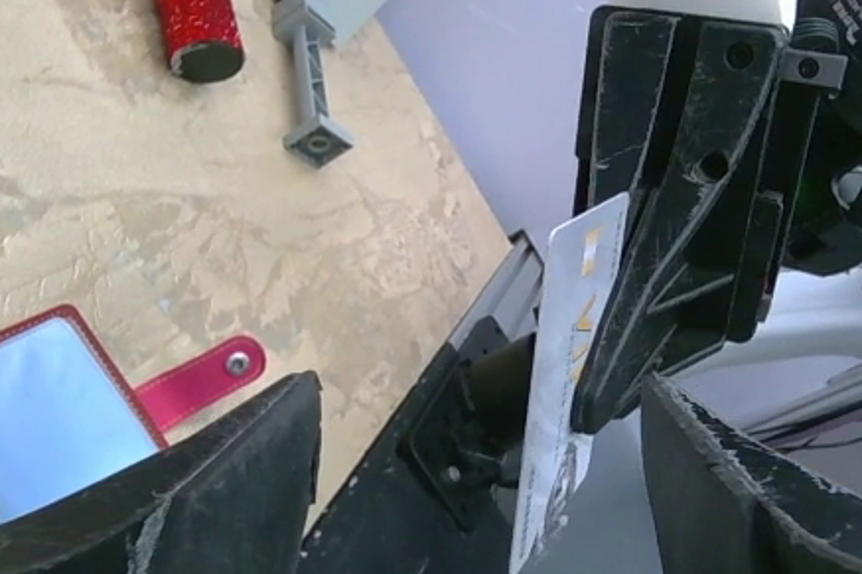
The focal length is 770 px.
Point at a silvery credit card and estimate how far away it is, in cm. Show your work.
Pixel: (582, 255)
Opposite edges: (537, 553), (590, 209)
Apparent size = sqrt((590 - 537)**2 + (553 - 209)**2) = 348 px
Real size ~ 8.7 cm
Depth = focal length * real size / apparent size = 770 * 8.7 / 348 = 19.2 cm
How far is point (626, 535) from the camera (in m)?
0.664
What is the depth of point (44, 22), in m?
0.353
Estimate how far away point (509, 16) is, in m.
0.727
